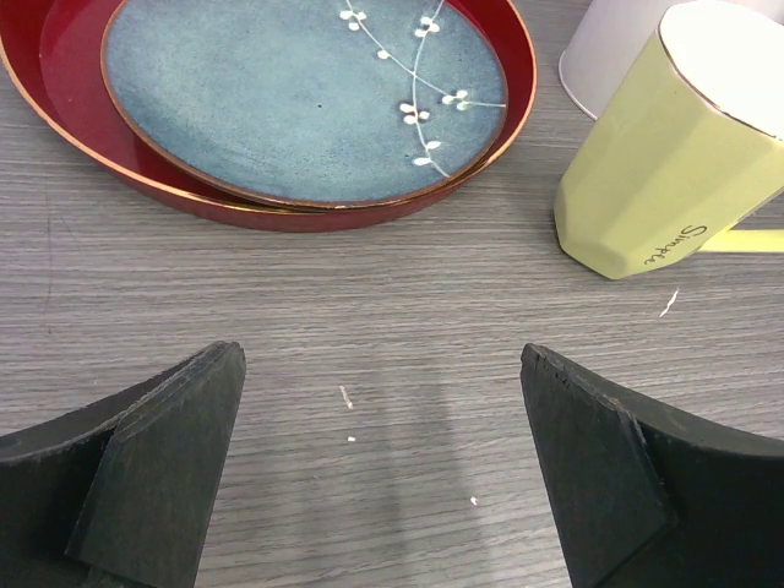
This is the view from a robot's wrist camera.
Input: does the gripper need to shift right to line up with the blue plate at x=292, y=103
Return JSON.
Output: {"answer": false}
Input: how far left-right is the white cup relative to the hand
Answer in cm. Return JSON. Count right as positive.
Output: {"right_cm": 14.1}
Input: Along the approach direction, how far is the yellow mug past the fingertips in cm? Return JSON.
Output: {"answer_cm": 7.2}
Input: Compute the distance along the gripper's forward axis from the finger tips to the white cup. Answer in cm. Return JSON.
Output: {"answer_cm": 22.7}
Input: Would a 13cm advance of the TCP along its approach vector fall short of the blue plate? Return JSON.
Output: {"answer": true}
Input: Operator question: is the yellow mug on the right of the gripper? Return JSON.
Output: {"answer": true}
